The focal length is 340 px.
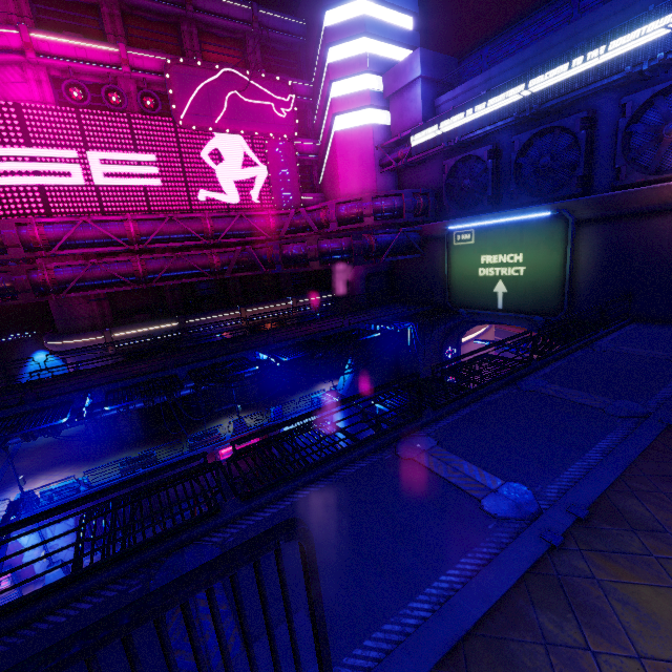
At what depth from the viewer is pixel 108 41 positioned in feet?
74.9

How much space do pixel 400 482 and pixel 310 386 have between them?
28.3 meters

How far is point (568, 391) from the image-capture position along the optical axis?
9633mm

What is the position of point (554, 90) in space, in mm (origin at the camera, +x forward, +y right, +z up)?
(17062, 11117, 12450)

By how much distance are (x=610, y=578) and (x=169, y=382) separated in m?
15.7

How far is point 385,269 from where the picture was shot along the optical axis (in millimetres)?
28531

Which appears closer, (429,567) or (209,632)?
(209,632)

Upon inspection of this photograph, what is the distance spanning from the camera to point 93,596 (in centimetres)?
498

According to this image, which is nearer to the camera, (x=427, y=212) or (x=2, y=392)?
(x=2, y=392)

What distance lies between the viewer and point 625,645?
3.65 metres

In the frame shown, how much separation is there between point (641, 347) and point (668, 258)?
5141 mm

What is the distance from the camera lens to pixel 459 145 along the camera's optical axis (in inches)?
925

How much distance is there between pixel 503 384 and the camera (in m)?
10.4

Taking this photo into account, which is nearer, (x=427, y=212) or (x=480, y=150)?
(x=480, y=150)

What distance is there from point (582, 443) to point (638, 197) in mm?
13447

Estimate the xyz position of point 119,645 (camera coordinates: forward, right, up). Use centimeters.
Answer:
(429, -277, -395)

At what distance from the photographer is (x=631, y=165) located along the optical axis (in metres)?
16.5

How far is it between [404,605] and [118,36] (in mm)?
34429

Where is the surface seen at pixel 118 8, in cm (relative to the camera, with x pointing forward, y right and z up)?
(2283, -1480, 2222)

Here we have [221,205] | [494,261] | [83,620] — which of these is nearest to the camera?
[83,620]

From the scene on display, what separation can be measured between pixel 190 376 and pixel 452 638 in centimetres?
1461

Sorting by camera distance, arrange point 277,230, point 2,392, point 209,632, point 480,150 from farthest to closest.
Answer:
point 277,230 > point 480,150 > point 2,392 > point 209,632

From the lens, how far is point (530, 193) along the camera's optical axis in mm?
20719
